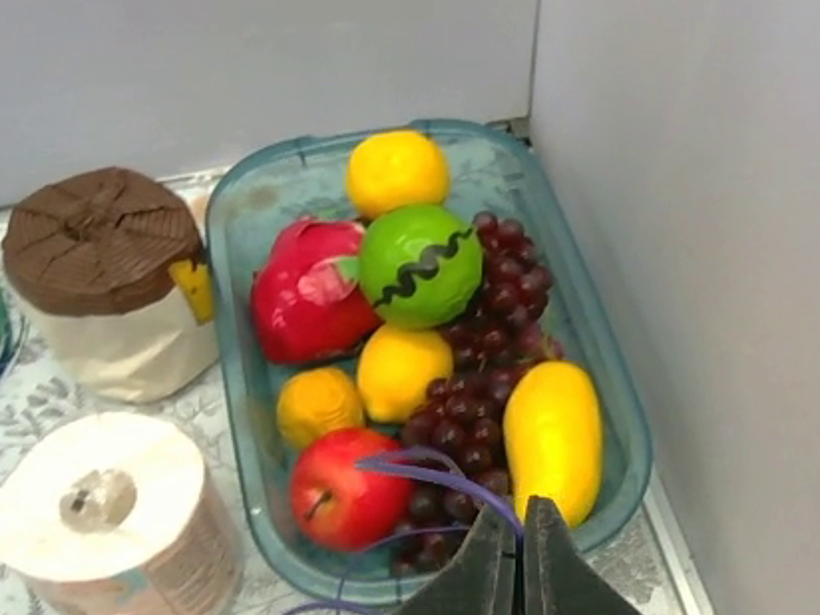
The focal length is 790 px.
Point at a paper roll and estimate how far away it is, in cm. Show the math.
Location: (112, 522)
Endpoints: (33, 448), (222, 609)
Apparent size = √((222 − 33)² + (609 − 448)²) = 248 px
Actual size ≈ 14.2 cm
Depth = focal length × actual size ÷ apparent size = 790 × 14.2 ÷ 248 = 45.2 cm
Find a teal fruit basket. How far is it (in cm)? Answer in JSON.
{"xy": [283, 184], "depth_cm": 59.1}
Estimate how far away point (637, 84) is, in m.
0.503
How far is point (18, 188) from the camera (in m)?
0.648
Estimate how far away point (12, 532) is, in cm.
40.4
